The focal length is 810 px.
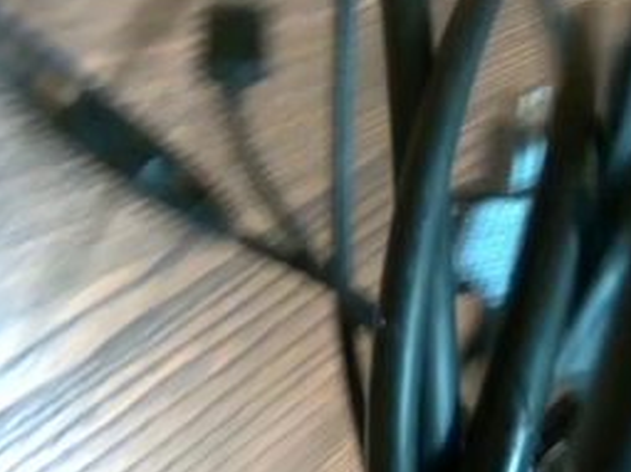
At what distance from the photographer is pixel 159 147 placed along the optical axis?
0.214m

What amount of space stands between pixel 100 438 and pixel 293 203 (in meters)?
0.085

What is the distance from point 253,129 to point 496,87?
113mm

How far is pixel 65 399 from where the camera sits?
0.727 feet

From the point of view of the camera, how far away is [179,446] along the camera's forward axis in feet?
0.833

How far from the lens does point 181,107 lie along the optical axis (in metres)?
0.215

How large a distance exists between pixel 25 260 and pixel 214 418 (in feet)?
0.279

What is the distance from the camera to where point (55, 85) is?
0.191m

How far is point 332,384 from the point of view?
294mm

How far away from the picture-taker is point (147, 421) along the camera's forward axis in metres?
0.242

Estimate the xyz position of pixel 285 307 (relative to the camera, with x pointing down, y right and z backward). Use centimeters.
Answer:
(2.3, -0.8, -26.5)

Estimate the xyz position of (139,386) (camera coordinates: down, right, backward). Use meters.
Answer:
(0.042, -0.047, -0.236)

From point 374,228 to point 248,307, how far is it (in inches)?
2.14

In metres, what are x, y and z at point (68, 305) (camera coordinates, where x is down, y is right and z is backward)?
(0.017, -0.059, -0.213)

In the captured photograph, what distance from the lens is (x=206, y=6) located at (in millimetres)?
209

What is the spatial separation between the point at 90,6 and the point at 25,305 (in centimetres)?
7.2

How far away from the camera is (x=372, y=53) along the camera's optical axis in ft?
0.829

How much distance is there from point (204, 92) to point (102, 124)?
28 millimetres
